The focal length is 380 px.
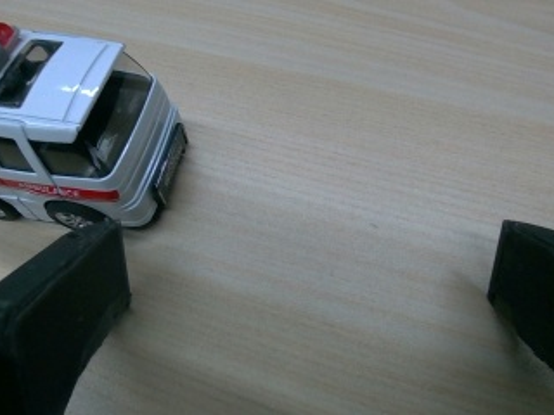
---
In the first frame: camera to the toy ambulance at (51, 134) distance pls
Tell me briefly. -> About 3.0 inches.
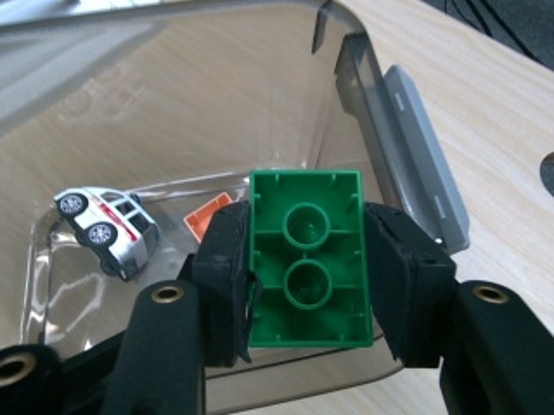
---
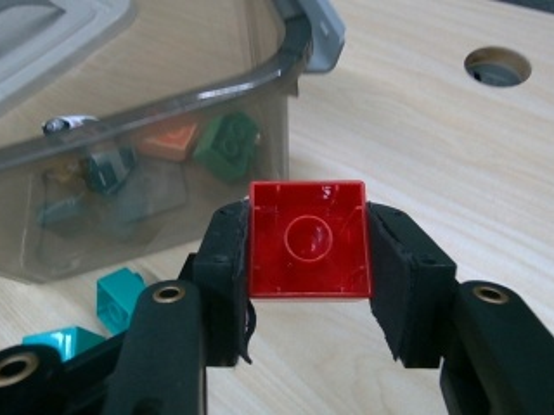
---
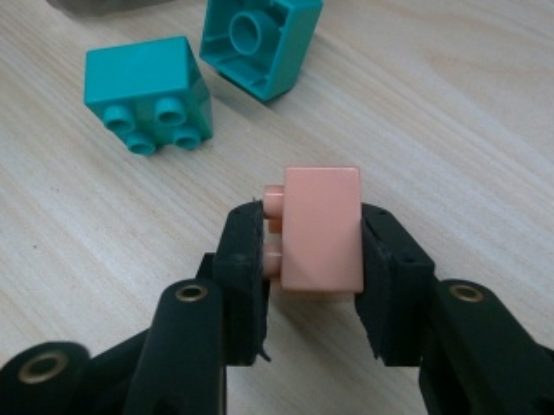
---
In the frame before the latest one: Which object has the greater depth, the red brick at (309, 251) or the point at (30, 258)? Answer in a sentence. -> It's the point at (30, 258).
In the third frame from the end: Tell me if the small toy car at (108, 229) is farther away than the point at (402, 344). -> Yes
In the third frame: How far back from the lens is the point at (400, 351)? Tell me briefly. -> Roughly 3.2 inches from the viewpoint.
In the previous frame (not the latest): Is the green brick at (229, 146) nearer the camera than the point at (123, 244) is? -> Yes
